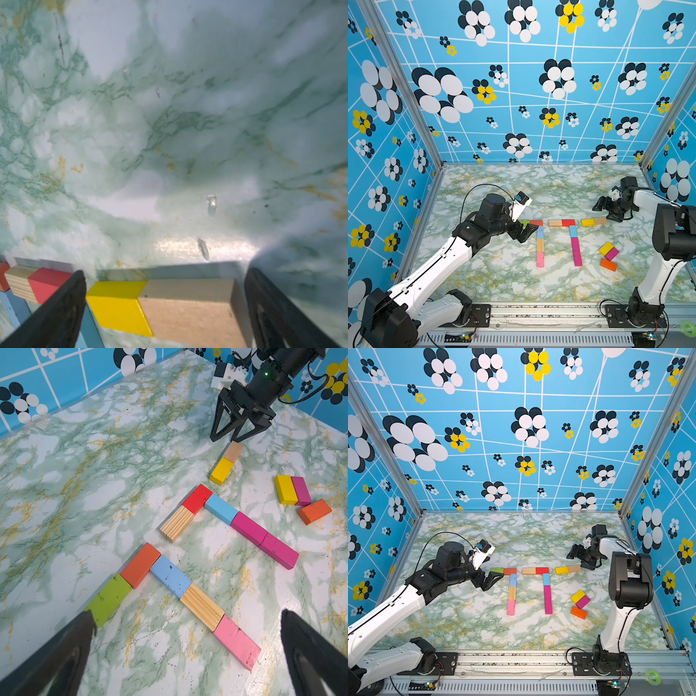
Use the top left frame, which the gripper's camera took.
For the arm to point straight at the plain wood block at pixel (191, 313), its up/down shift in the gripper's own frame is 21 mm down.
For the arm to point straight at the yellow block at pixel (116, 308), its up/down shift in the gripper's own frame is 50 mm down.
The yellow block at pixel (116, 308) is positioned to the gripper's left.
